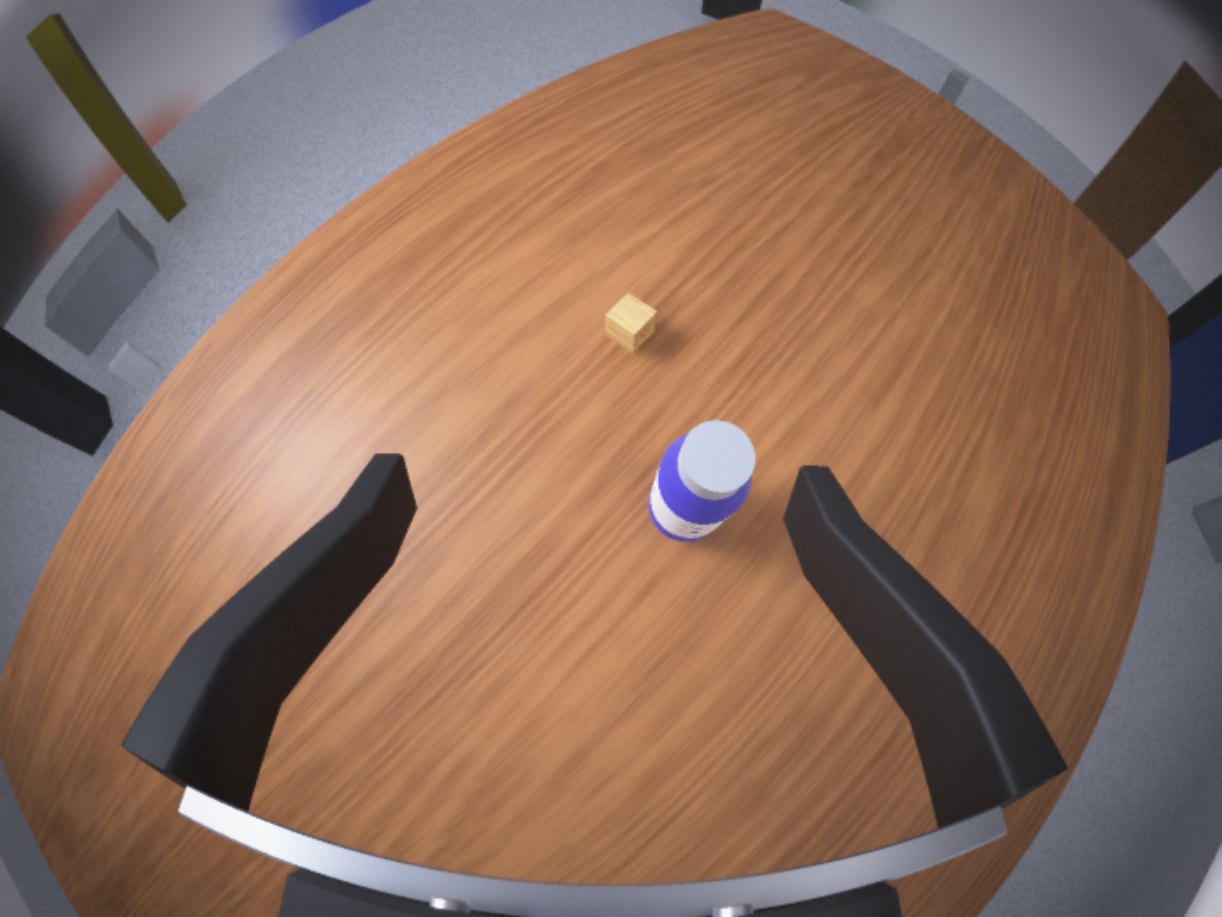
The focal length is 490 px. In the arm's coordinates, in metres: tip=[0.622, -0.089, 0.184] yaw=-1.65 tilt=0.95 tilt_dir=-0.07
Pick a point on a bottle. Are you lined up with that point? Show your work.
Bottle: at (701, 481)
Where the gripper would land if lowered vertically: (604, 556)
Offset right in the image ≈ 0.038 m
Offset up in the image ≈ 0.019 m
Image right, in the arm's axes = (cos(yaw), sin(yaw)) = (cos(-1.65), sin(-1.65)) = (-0.079, -0.997)
Image up, in the arm's axes = (-sin(yaw), cos(yaw)) = (0.997, -0.079)
Move = offset right · image right + offset up · image up = 0.038 · (-0.079, -0.997) + 0.019 · (0.997, -0.079) = (0.016, -0.039) m
Target = tip + move = (0.622, -0.089) + (0.016, -0.039) = (0.638, -0.128) m
Distance to move = √(0.016² + (-0.039)²) = 0.042 m
Lined up (within 0.02 m)? 0.042 ≥ 0.02, so no
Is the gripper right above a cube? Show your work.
Cube: at (630, 323)
Where the gripper would land if lowered vertically: (604, 556)
Offset right in the image ≈ 0.012 m
Offset up in the image ≈ 0.135 m
Image right, in the arm's axes = (cos(yaw), sin(yaw)) = (cos(-1.65), sin(-1.65)) = (-0.079, -0.997)
Image up, in the arm's axes = (-sin(yaw), cos(yaw)) = (0.997, -0.079)
Move = offset right · image right + offset up · image up = 0.012 · (-0.079, -0.997) + 0.135 · (0.997, -0.079) = (0.134, -0.023) m
Target = tip + move = (0.622, -0.089) + (0.134, -0.023) = (0.756, -0.112) m
Distance to move = √(0.134² + (-0.023)²) = 0.136 m
Lined up (within 0.02 m)? 0.136 ≥ 0.02, so no
